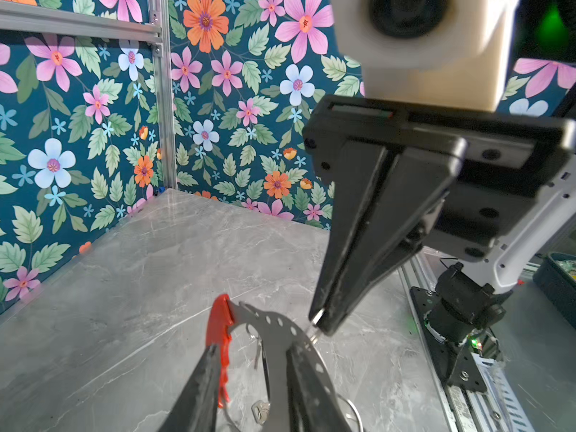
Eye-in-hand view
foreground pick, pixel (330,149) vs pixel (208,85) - pixel (330,149)
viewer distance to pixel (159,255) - 51 centimetres
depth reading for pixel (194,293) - 46 centimetres
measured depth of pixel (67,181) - 43 centimetres
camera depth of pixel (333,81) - 62 centimetres
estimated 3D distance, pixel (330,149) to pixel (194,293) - 43 centimetres
